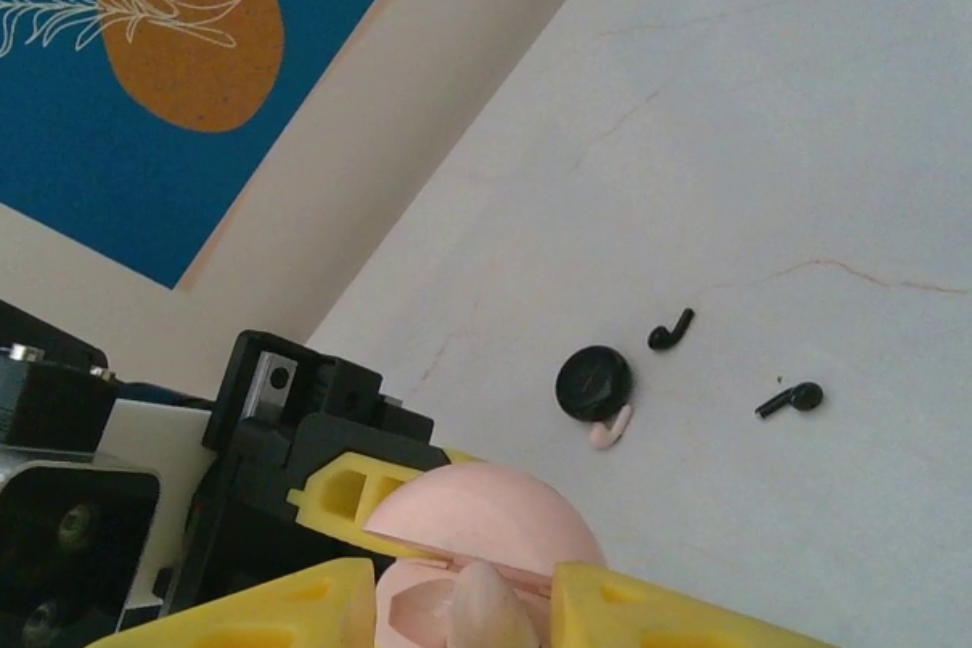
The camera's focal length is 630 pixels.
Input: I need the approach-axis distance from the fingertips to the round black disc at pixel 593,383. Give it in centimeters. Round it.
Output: The round black disc at pixel 593,383 is 27 centimeters ahead.
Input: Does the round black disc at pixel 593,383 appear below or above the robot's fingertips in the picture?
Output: In the picture, the round black disc at pixel 593,383 is above the robot's fingertips.
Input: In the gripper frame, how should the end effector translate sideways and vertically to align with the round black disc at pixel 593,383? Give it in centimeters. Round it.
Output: Aligning the claw with the round black disc at pixel 593,383 in the gripper's frame takes 8 centimeters right and 11 centimeters down.
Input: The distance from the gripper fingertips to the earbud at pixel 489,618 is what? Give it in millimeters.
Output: 8 millimeters in a straight line.
